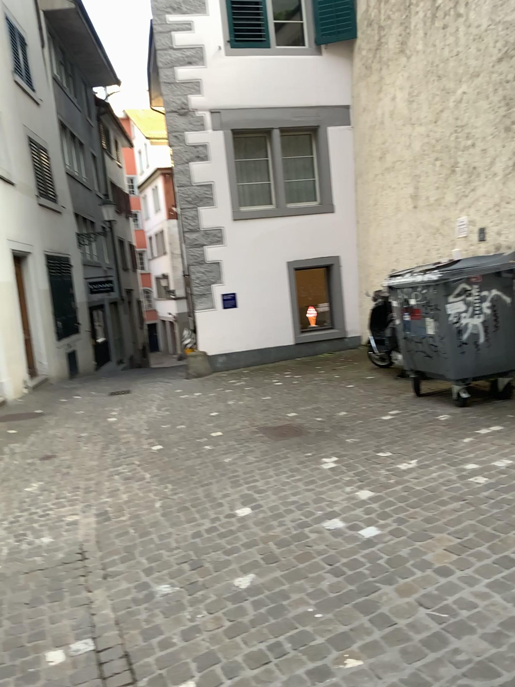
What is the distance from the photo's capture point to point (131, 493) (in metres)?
4.25

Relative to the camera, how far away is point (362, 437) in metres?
4.72

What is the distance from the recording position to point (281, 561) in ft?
9.42

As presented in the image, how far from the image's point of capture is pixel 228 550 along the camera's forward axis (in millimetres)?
3104

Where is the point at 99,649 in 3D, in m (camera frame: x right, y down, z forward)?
(-0.67, 1.34, 2.44)

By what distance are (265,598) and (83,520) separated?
176 centimetres

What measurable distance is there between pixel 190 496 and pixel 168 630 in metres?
1.56

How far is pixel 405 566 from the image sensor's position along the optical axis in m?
2.60

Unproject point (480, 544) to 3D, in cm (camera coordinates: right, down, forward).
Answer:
(105, 98, 267)

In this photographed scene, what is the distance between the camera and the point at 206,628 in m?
2.43

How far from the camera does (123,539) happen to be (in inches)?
137

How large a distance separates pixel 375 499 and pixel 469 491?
0.53 metres

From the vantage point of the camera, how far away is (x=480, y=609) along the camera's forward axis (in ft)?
7.25

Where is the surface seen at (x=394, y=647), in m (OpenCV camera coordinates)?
(0.51, 1.14, 2.10)

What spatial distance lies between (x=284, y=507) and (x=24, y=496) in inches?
82.8

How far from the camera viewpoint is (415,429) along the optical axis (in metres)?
4.64
